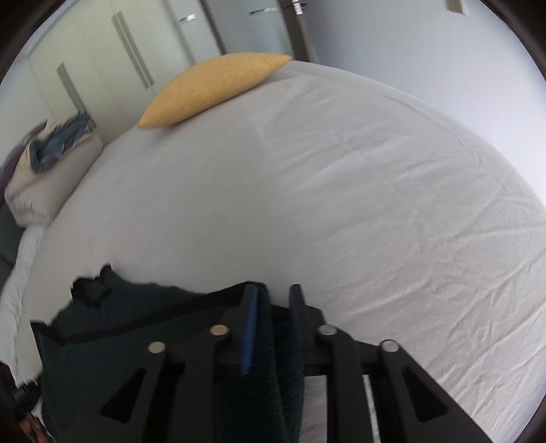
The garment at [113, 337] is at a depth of 5.6 inches.
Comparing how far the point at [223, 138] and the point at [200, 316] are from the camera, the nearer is the point at [200, 316].
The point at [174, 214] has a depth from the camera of 9.5 inches.
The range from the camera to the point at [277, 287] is 5.8 inches.
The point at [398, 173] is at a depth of 7.0 inches.
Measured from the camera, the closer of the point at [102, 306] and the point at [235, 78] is the point at [102, 306].
